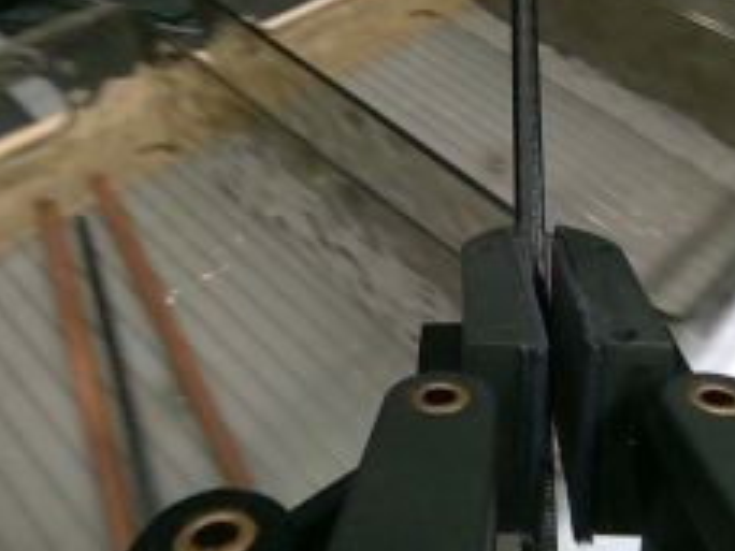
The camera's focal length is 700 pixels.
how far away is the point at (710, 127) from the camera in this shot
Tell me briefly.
About 330 millimetres.
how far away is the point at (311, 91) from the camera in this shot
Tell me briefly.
About 275 millimetres.
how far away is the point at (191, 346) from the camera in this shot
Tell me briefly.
About 286 millimetres.
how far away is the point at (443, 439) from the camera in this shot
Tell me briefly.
About 66 millimetres.
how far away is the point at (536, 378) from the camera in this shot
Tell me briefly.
About 78 millimetres.
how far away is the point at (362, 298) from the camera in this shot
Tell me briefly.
About 286 millimetres.
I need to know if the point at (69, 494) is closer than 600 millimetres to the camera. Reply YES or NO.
YES
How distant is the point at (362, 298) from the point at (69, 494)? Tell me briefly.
Estimated: 120 millimetres.
